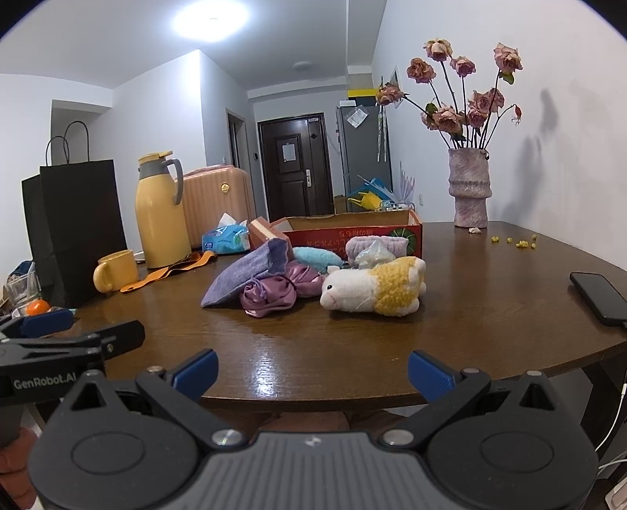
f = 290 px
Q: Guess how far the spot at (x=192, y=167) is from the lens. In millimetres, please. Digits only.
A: 2736
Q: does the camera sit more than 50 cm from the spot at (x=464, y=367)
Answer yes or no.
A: no
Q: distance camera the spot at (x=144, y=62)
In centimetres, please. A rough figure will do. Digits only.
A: 215
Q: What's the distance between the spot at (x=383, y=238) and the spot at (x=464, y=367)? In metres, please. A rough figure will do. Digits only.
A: 0.28
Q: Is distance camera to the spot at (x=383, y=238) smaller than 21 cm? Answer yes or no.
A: no
